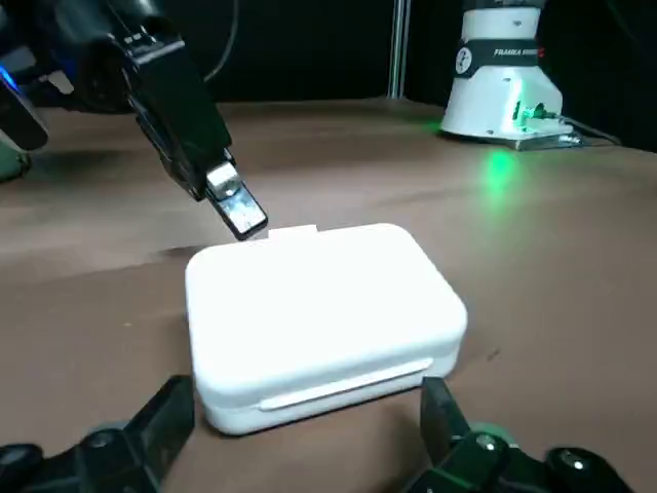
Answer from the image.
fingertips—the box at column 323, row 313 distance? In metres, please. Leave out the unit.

0.028

